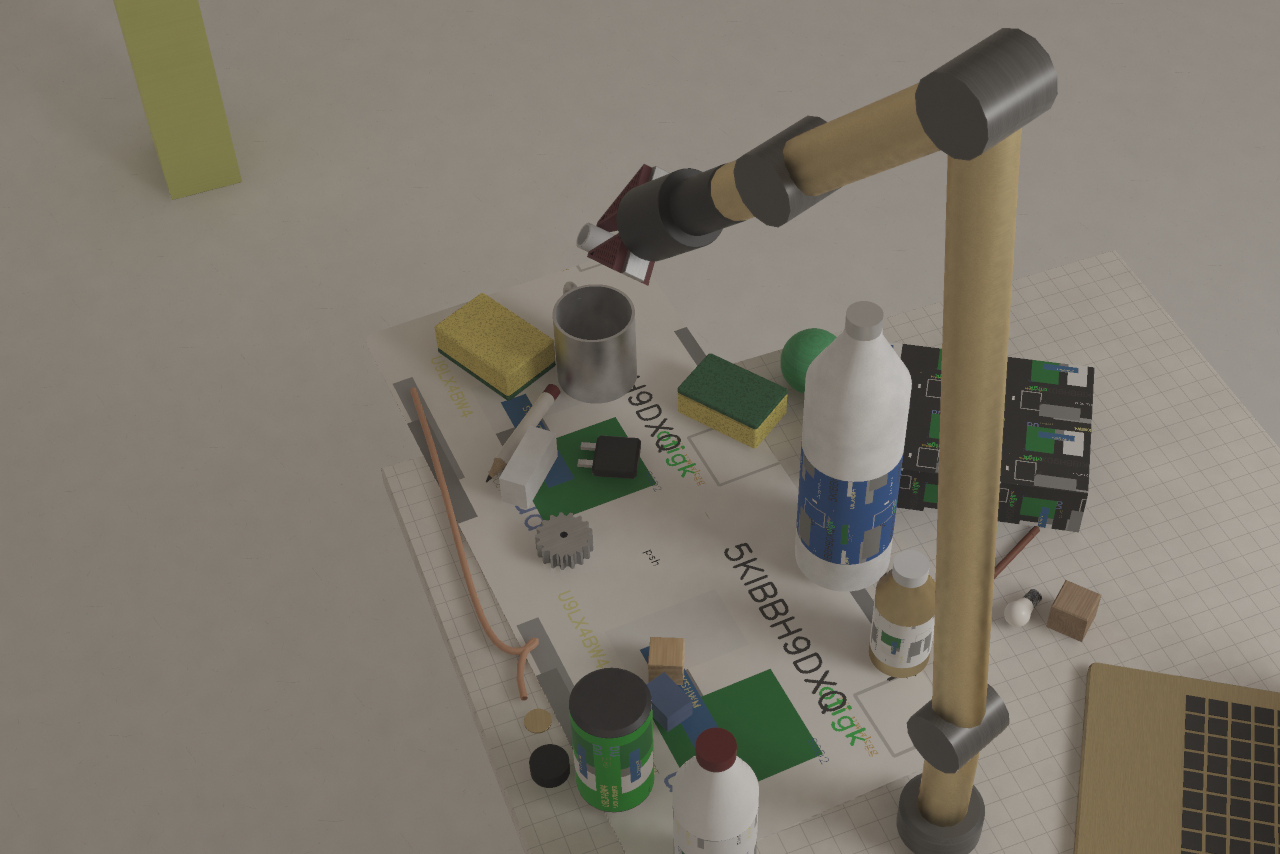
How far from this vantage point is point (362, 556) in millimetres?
2737

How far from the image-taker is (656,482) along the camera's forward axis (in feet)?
5.786

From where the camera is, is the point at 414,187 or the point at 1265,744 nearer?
the point at 1265,744

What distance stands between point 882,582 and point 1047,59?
25.66 inches

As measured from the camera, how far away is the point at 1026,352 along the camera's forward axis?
1.870 metres

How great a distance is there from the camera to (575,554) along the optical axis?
1.690 meters

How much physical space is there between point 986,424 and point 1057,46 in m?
2.551

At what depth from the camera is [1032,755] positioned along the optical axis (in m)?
1.555

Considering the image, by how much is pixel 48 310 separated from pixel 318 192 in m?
0.515

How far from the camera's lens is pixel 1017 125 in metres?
0.997

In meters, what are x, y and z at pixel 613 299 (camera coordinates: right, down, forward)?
(-0.026, -0.127, 1.828)

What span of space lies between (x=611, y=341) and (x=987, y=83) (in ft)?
2.731

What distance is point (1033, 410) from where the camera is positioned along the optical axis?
1.739 meters

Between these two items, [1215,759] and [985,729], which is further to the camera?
[1215,759]

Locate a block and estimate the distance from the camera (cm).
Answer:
(666,658), 159.1 cm

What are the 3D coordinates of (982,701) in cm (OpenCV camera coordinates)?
(25.3, 20.3, 135.6)

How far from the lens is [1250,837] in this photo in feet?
4.868

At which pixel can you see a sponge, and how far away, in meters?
[732, 400], 1.785 meters

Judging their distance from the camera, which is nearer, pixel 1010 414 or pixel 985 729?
pixel 985 729
